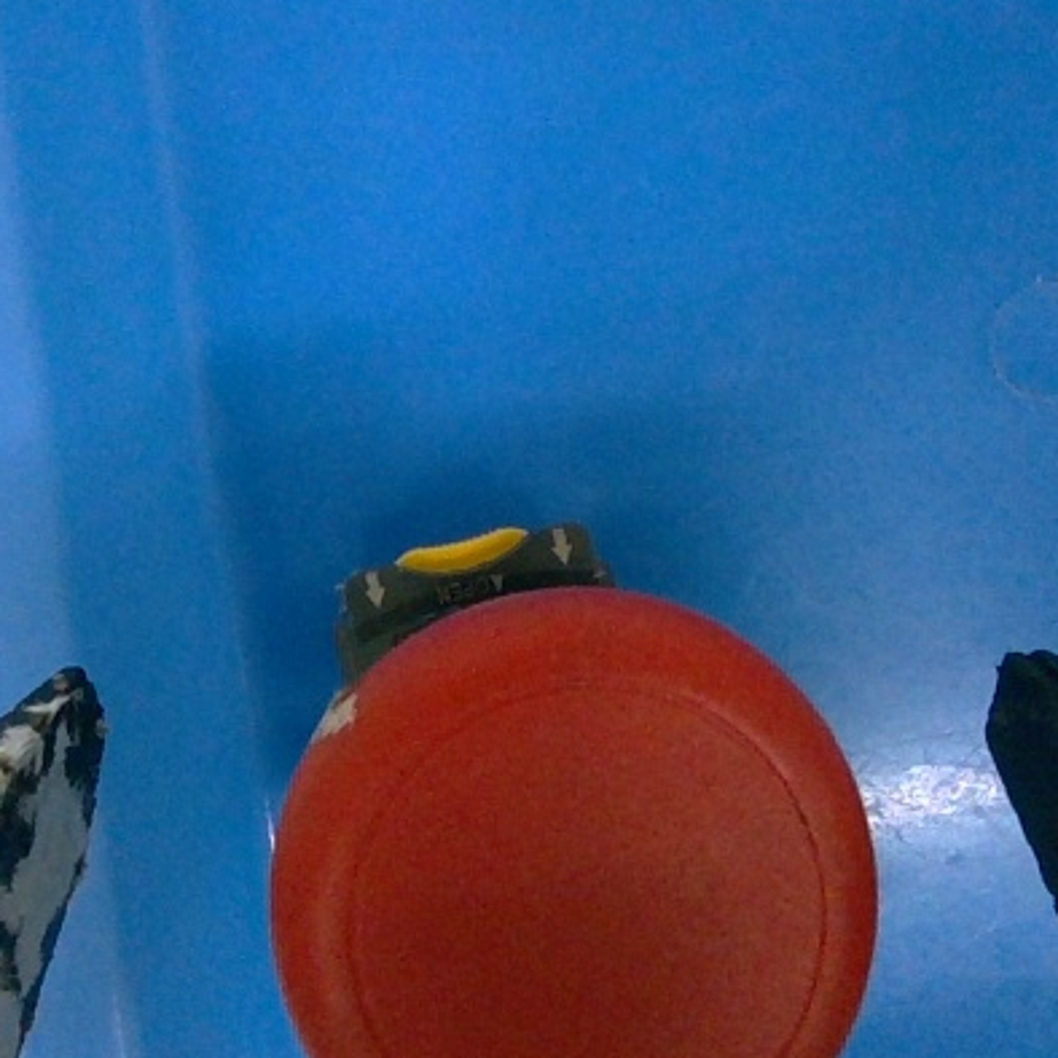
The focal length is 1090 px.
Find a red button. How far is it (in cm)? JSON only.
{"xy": [573, 839], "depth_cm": 7.4}
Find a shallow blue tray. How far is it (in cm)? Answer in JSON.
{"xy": [653, 191], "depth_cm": 14.2}
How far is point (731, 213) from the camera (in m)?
0.143
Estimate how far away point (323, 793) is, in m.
0.070
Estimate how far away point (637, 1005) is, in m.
0.072
